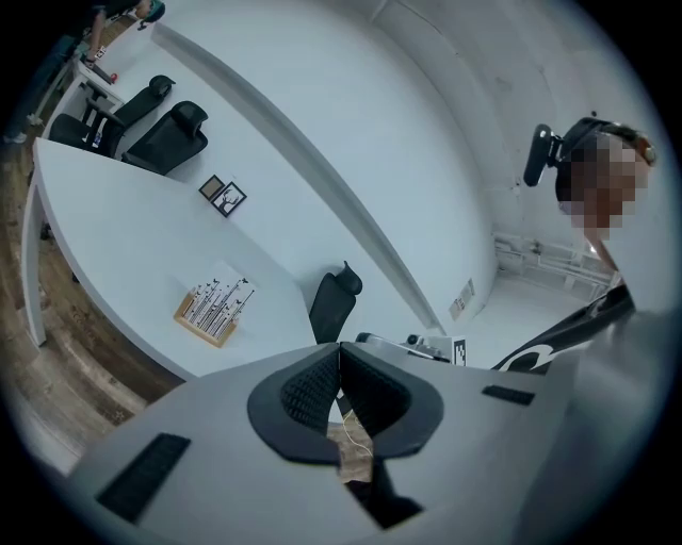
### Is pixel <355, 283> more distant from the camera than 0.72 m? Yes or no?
Yes.

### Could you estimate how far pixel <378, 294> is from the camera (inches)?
Approximately 54.3 in.

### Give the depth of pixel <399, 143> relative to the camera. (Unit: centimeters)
About 94.2 cm from the camera.

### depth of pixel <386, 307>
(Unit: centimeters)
Depth: 144.9 cm.

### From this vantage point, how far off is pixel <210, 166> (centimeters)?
Somewhere near 75.0 cm.

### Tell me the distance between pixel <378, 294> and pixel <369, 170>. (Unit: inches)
Just about 38.4 in.

